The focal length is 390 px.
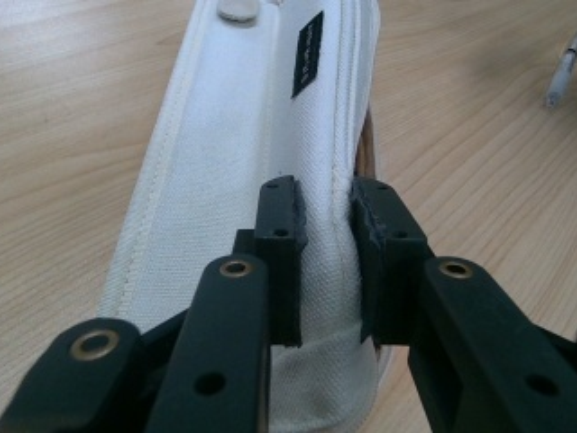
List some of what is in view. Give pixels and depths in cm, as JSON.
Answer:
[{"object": "pen", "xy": [565, 71], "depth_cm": 31.6}]

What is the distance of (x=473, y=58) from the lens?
0.312m

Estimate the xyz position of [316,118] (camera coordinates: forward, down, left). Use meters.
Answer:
(0.129, -0.032, -0.009)

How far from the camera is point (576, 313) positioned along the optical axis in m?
0.202

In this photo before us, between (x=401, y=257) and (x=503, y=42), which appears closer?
(x=401, y=257)

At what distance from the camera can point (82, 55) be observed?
0.226 m

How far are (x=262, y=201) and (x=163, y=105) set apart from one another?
139 mm

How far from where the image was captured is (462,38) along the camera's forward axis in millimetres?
324

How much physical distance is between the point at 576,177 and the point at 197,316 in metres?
0.291

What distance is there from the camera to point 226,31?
24.2 cm

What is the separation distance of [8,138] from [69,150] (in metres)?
0.028

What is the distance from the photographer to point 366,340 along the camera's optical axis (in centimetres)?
9.9

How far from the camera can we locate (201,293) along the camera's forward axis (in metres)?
0.070

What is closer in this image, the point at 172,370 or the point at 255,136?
the point at 172,370

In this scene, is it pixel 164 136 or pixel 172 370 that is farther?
pixel 164 136

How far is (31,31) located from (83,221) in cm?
13.3

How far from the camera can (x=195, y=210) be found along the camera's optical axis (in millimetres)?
182

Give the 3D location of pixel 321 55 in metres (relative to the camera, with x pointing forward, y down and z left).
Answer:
(0.148, -0.061, -0.013)
